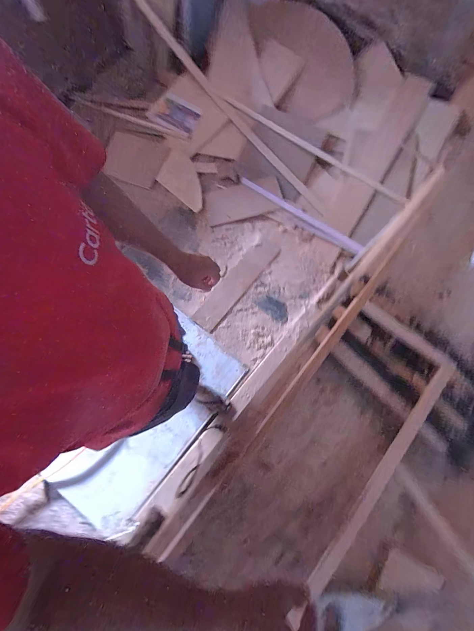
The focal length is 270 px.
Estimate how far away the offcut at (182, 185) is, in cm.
162.9
